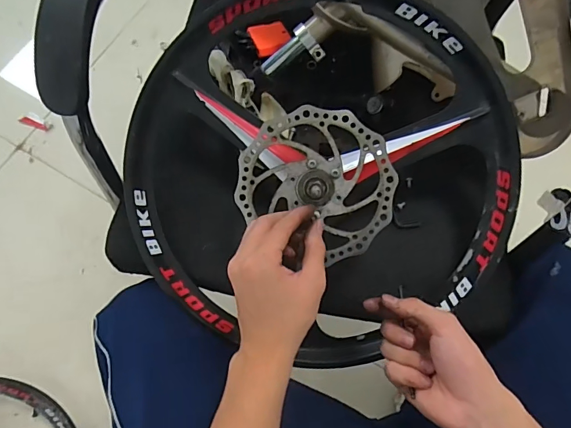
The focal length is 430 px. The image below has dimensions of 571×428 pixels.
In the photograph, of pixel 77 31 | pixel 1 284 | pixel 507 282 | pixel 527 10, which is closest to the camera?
pixel 77 31

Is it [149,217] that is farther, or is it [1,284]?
[1,284]

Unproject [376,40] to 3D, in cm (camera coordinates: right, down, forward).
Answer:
(10.7, -20.3, 50.0)

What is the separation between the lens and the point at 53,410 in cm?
82.2

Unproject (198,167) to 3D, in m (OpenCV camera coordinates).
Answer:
(-0.101, -0.053, 0.494)

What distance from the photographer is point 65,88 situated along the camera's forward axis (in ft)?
1.251

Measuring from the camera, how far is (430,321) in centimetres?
36.9

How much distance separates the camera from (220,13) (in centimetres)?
43.5

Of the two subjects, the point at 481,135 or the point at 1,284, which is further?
the point at 1,284

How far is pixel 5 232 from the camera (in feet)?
3.183

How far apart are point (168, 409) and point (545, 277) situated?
44.8 centimetres

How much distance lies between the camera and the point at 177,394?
42.7 cm

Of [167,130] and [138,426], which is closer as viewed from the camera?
[138,426]

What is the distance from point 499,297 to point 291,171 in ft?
0.922

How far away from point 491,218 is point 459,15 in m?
0.215

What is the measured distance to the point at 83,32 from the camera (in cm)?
37.1

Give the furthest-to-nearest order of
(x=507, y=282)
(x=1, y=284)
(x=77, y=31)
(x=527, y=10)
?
(x=1, y=284)
(x=507, y=282)
(x=527, y=10)
(x=77, y=31)

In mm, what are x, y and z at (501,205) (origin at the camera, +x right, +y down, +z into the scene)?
(227, -9, 449)

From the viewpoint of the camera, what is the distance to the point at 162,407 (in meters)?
0.415

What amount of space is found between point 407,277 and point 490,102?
209mm

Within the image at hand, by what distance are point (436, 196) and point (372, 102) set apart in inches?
5.59

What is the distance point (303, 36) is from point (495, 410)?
42.3 centimetres

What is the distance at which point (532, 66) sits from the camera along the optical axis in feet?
1.487
